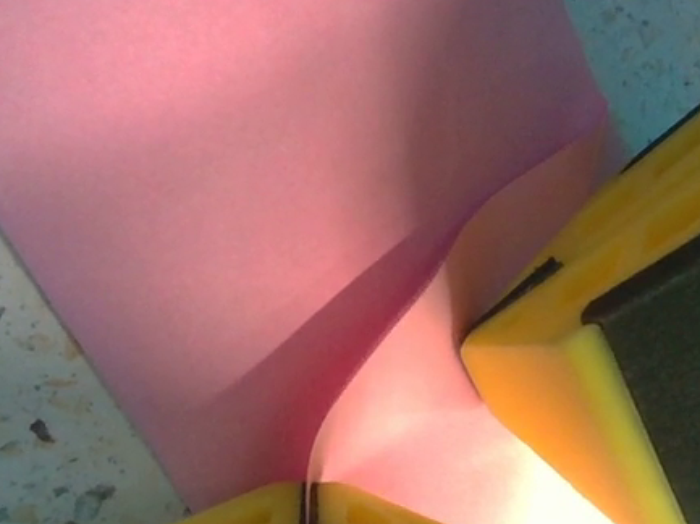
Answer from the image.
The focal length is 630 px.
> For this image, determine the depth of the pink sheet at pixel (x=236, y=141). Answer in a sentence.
The image puts the pink sheet at pixel (x=236, y=141) at a depth of 3.5 inches.
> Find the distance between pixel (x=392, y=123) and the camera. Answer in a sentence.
Pixel (x=392, y=123) appears at a camera distance of 3.9 inches.
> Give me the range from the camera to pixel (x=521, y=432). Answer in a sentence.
The range from the camera to pixel (x=521, y=432) is 3.8 inches.
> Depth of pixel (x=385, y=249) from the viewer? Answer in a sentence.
In this image, the depth of pixel (x=385, y=249) is roughly 3.9 inches.
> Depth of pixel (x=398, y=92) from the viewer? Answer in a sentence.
The distance between the lens and pixel (x=398, y=92) is 3.9 inches.
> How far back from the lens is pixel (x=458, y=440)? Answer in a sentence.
The camera sees pixel (x=458, y=440) at a depth of 4.1 inches.
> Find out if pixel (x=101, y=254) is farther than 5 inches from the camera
No
